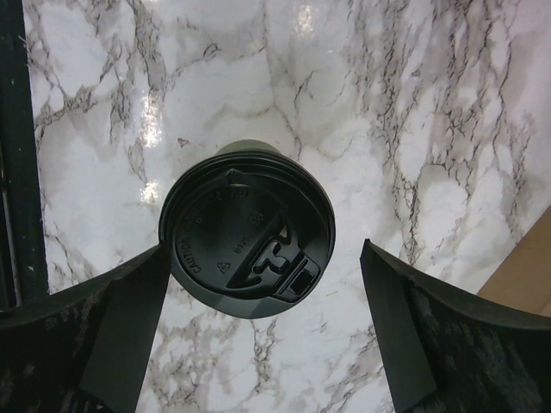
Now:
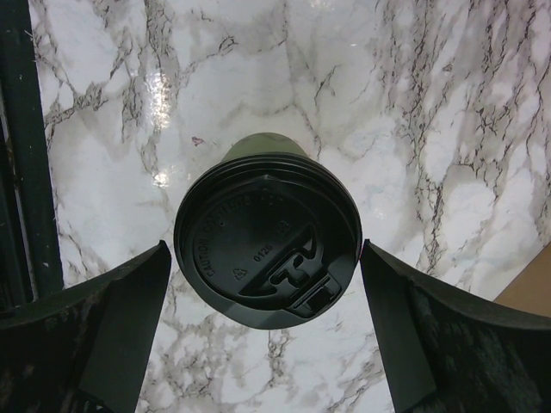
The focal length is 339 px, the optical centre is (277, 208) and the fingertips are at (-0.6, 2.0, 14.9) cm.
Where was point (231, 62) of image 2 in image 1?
[214, 67]
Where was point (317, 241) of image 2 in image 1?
[290, 227]
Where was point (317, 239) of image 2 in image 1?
[289, 225]
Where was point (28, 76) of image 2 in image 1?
[20, 81]
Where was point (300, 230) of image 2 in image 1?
[272, 218]
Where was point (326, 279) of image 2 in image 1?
[305, 261]
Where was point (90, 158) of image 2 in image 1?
[79, 159]
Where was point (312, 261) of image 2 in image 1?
[290, 247]
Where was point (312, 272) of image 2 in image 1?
[291, 257]
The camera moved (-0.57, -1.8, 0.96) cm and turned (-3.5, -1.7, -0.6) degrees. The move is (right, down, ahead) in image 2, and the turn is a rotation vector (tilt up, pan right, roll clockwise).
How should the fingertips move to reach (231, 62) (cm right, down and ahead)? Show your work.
Same point in image 1: (214, 67)
Lens distortion: small
Corrected for the turn = (214, 67) rotated by (3.5, 1.7, 0.6) degrees = (224, 42)
Parallax in y = 42 − 62 = -20 px
Pixels from centre = 42 − 208 = -166 px
Depth = (focal length × move down − pixels from centre × move ahead) / parallax = (339 × (-1.8) − (-166) × 0.96) / (-20) = (-610.2 − (-159.36)) / (-20) = -450.84 / (-20) = 22.5 cm
Right of the camera = (x − centre x) × depth / focal length = (231 − 277) × 22.5 / 339 = -3.1 cm
Down from the camera = (y − centre y) × depth / focal length = (62 − 208) × 22.5 / 339 = -9.7 cm
From the fingertips = (right, down, depth) − fingertips = (-3.1, -9.7, 22.5) − (-0.6, 2.0, 14.9) = (-2.5, -11.7, 7.6) cm
If I closed now, would that point be between the fingertips? no
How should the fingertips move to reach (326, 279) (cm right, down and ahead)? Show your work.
Same point in image 1: (305, 261)
Lens distortion: small
Corrected for the turn = (305, 261) rotated by (3.5, 1.7, 0.6) degrees = (314, 240)
Parallax in y = 240 − 279 = -39 px
Pixels from centre = 240 − 208 = 32 px
Depth = (focal length × move down − pixels from centre × move ahead) / parallax = (339 × (-1.8) − 32 × 0.96) / (-39) = (-610.2 − 30.72) / (-39) = -640.92 / (-39) = 16.4 cm
Right of the camera = (x − centre x) × depth / focal length = (326 − 277) × 16.4 / 339 = 2.4 cm
Down from the camera = (y − centre y) × depth / focal length = (279 − 208) × 16.4 / 339 = 3.4 cm
From the fingertips = (right, down, depth) − fingertips = (2.4, 3.4, 16.4) − (-0.6, 2.0, 14.9) = (3.0, 1.4, 1.5) cm
If I closed now, would that point be between the fingertips? no
